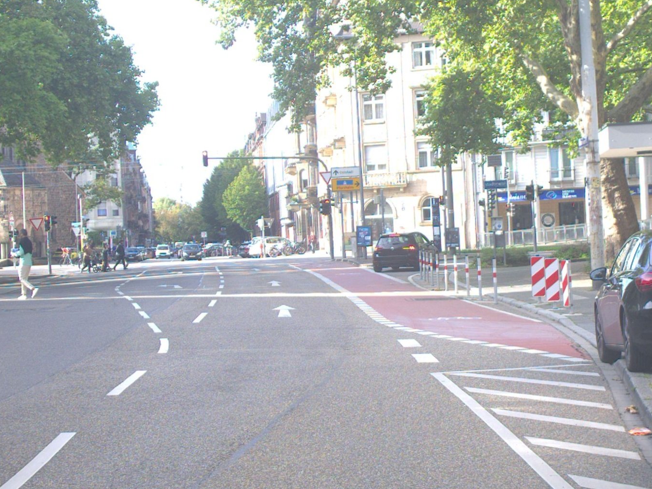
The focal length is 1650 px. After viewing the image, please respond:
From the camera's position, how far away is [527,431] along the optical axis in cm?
1252

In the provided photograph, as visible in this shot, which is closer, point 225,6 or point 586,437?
point 586,437

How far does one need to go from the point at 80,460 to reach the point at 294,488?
2059 mm

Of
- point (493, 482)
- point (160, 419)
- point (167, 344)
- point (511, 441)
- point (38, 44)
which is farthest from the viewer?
point (38, 44)

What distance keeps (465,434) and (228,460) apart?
220 centimetres

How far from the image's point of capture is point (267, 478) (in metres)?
10.2

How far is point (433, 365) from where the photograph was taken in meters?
18.7

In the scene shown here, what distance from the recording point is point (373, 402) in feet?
48.3

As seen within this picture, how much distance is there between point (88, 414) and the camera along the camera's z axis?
1392 cm

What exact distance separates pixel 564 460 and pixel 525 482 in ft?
2.87

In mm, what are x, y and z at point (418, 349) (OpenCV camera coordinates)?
(1210, 1360, 21563)

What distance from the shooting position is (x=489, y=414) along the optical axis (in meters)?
13.7

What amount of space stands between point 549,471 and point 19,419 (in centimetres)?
516

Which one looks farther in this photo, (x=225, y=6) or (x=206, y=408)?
(x=225, y=6)

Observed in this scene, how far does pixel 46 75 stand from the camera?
6332 centimetres

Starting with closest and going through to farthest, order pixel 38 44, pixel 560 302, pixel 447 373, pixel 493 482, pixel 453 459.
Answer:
pixel 493 482 → pixel 453 459 → pixel 447 373 → pixel 560 302 → pixel 38 44

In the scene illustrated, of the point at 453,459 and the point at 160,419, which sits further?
the point at 160,419

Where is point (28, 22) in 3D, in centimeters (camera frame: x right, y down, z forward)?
(-1098, -812, 6085)

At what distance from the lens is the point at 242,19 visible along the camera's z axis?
46558mm

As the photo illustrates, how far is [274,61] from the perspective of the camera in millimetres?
46409

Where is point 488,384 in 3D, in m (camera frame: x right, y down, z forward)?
(1.59, 1.37, 16.15)

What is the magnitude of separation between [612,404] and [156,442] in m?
4.42

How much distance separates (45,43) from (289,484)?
52396mm
